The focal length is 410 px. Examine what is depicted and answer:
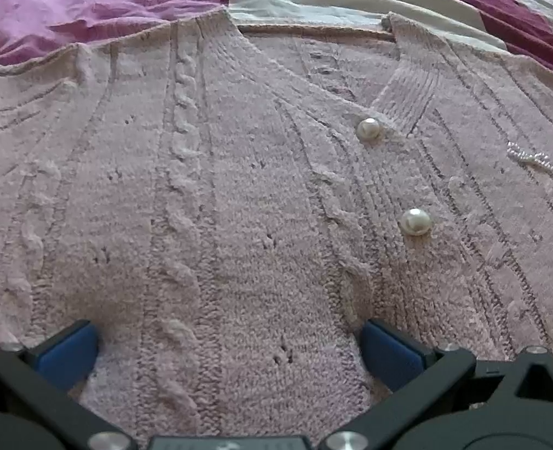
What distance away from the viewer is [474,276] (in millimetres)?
161

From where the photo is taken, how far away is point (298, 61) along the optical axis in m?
0.281

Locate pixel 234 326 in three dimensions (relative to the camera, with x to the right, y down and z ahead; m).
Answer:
(-0.014, 0.036, 0.140)

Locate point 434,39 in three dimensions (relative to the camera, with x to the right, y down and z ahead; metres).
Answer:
(0.142, -0.160, 0.311)

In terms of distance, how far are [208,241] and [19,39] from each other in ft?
0.933

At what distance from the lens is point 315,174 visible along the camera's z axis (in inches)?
7.85

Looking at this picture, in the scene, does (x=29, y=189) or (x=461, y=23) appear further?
(x=461, y=23)

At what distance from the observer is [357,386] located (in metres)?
0.128

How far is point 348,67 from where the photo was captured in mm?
279

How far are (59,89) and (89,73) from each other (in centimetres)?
2.7

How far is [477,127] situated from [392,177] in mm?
94

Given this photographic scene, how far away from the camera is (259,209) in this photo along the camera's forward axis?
181 millimetres

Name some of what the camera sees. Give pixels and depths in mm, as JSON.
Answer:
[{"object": "cardigan", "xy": [223, 174], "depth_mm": 195}]

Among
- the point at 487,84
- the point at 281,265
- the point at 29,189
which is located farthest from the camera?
the point at 487,84

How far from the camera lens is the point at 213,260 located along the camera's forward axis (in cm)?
15.9

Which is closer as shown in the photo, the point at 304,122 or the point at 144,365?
the point at 144,365

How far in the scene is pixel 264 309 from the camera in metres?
0.145

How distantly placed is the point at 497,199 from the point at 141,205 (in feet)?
0.594
